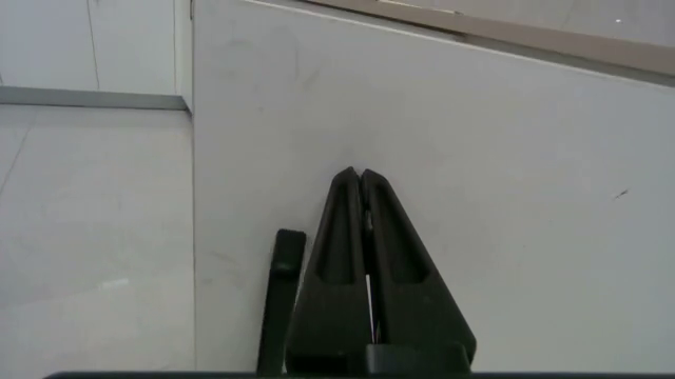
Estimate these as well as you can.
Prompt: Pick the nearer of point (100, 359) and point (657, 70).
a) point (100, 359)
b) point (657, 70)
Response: b

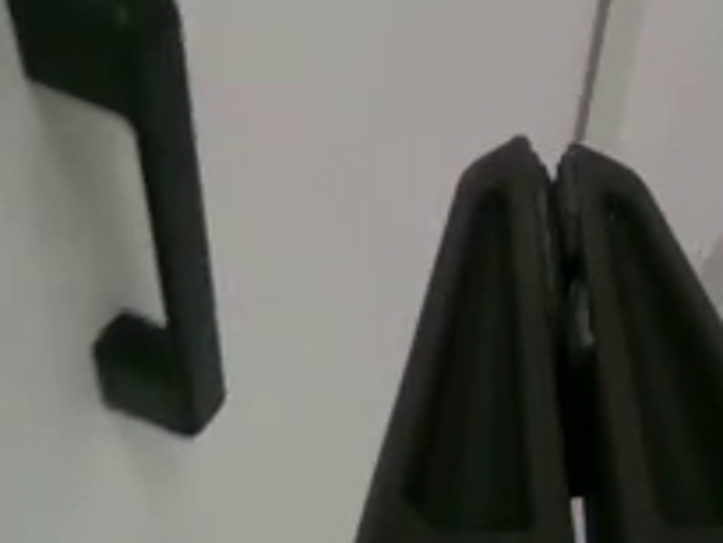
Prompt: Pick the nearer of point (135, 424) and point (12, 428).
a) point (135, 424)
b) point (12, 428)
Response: b

